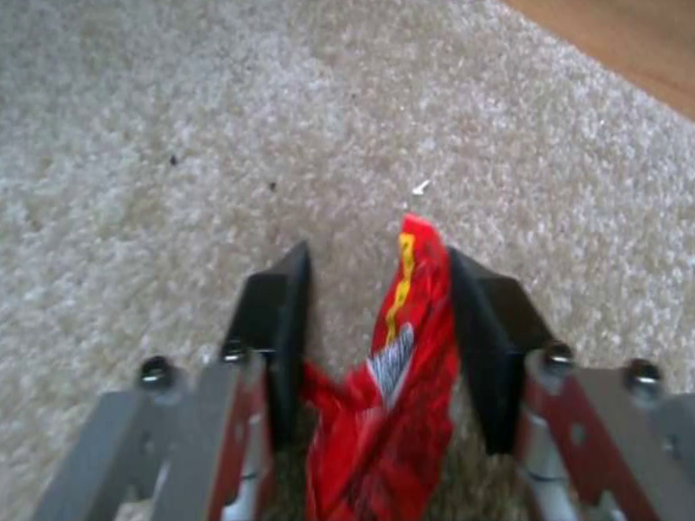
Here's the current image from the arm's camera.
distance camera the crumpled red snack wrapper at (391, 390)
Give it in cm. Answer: about 10.3 centimetres
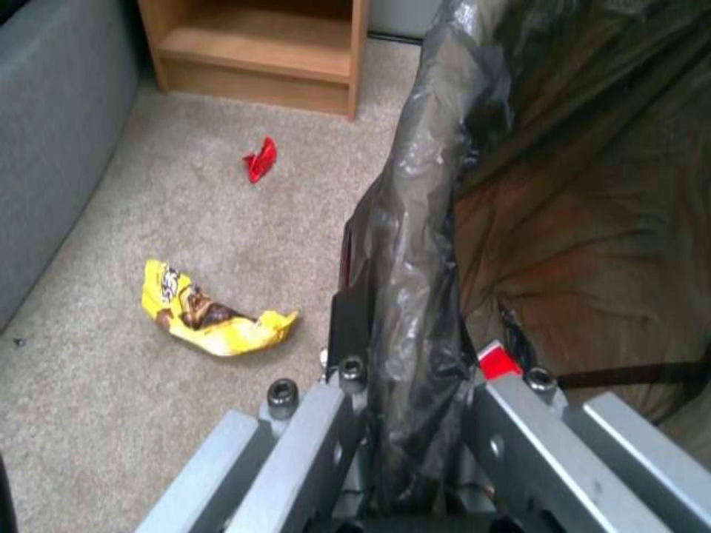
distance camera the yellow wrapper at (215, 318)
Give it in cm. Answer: about 42.0 centimetres
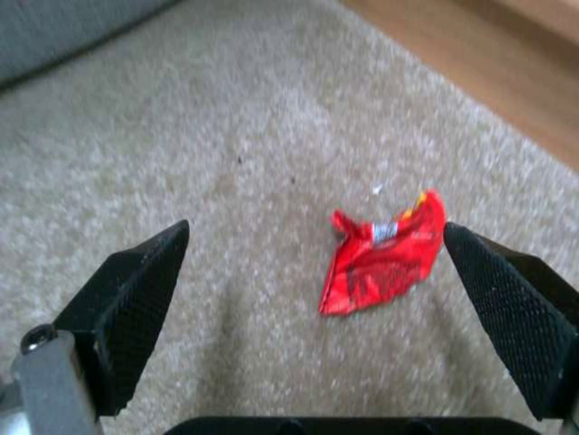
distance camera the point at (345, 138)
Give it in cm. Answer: about 21.0 centimetres
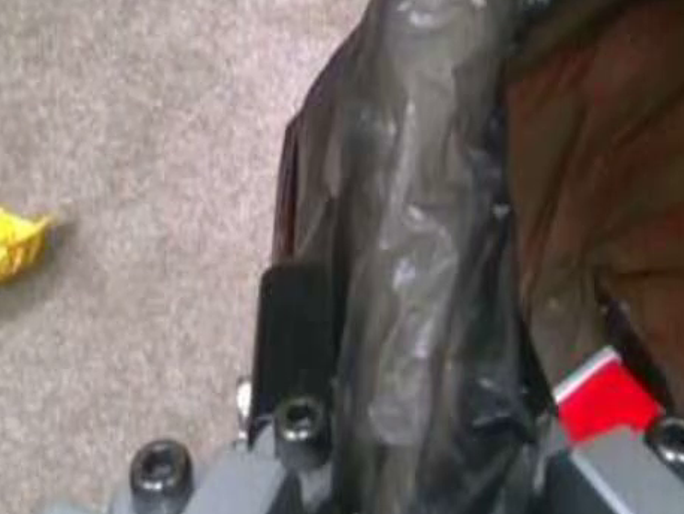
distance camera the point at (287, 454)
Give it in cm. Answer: about 10.4 centimetres
